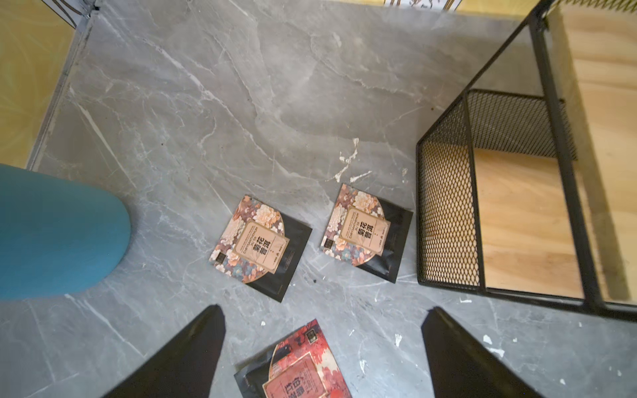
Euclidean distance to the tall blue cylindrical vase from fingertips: 0.219 m
